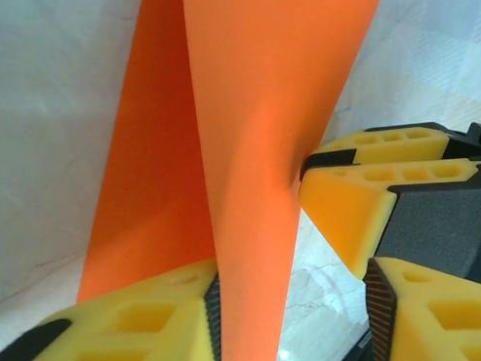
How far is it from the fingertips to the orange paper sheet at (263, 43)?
around 66mm
